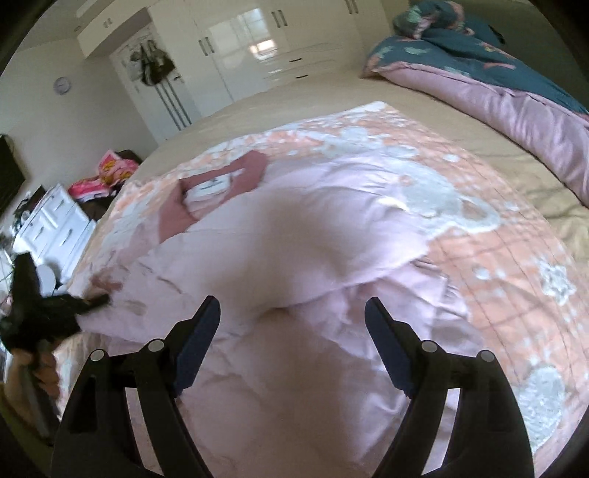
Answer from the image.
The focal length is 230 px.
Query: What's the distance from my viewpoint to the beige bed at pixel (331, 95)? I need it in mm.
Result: 745 mm
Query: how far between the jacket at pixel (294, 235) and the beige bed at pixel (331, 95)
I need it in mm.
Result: 798 mm
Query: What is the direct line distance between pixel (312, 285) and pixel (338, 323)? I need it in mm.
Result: 38 mm
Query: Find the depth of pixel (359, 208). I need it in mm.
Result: 205 mm
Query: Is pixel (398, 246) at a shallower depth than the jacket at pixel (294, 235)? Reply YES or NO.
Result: YES
